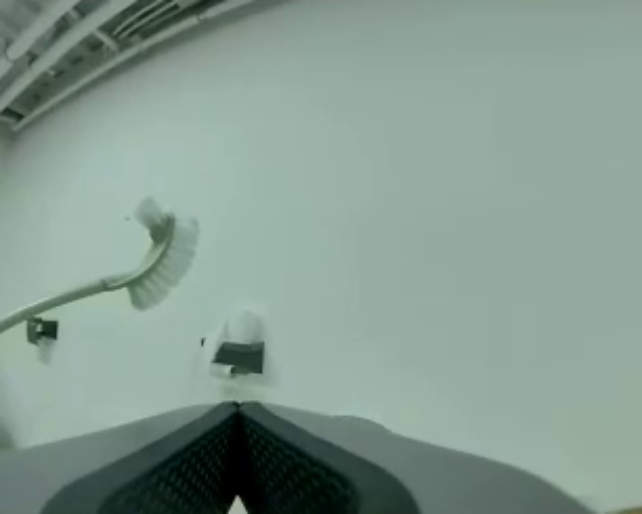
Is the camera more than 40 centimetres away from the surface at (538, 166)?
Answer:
Yep.
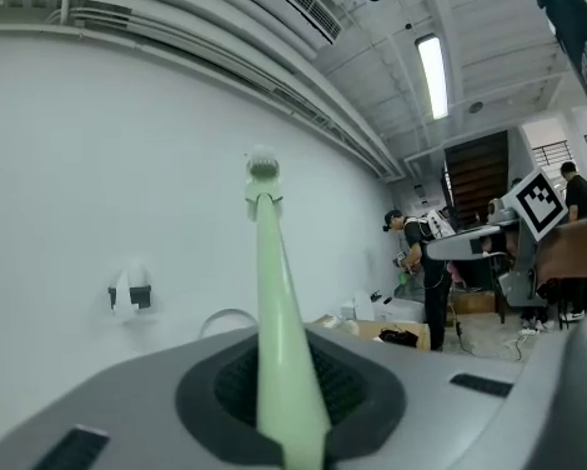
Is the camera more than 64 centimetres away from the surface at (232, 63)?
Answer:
Yep.
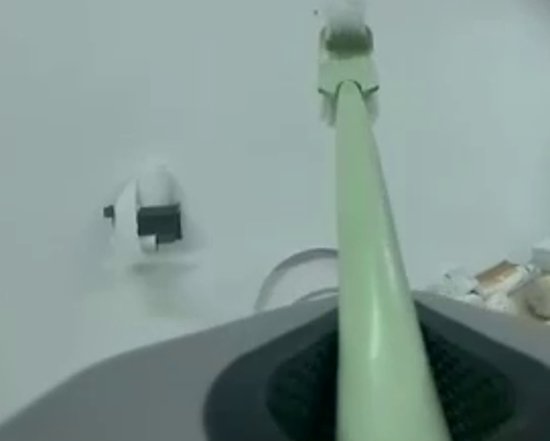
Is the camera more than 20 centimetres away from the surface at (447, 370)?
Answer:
Nope.
